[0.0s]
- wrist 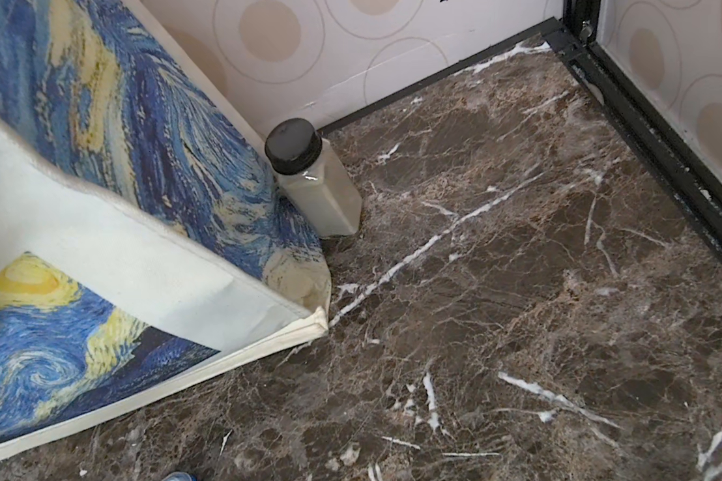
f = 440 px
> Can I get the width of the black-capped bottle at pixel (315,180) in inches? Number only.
2.1
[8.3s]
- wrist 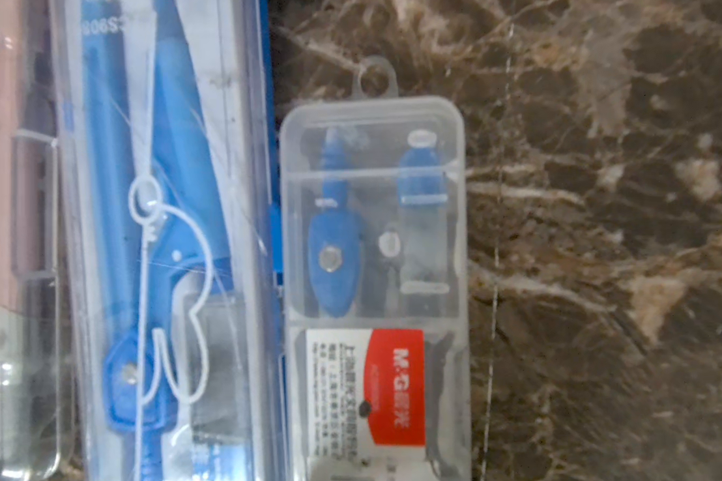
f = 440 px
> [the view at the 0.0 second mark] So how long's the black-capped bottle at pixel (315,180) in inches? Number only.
4.2
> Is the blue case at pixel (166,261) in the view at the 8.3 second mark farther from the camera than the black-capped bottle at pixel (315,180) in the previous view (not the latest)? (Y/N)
N
